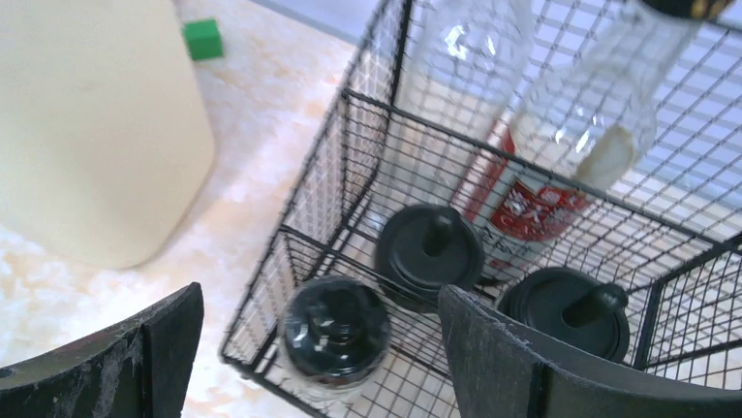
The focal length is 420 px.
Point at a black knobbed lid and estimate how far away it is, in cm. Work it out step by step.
Location: (569, 305)
Edge pixels: (519, 282), (629, 330)
Size in pixels = √((629 - 519)² + (330 - 282)²) = 120 px
True size ≈ 6.0 cm
Distance = focal length × true size / size in pixels = 420 × 6.0 / 120 = 21.0 cm
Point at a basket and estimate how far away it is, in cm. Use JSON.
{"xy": [677, 191], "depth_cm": 42.5}
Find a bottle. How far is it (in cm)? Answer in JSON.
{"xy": [580, 131], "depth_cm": 19.1}
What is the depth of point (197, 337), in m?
0.143
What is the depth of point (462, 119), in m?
0.214
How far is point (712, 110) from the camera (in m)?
0.392
